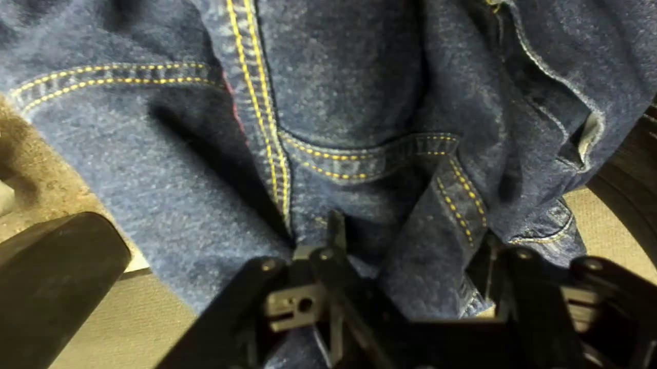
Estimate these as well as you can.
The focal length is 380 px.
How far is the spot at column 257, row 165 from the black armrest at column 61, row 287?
94.7 centimetres
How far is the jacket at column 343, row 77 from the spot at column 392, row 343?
8.1 centimetres
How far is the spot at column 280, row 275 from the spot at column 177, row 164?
6.6 centimetres
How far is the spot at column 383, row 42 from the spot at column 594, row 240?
89.2 centimetres
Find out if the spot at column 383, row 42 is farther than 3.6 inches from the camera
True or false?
true
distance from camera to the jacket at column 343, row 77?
12.2 centimetres
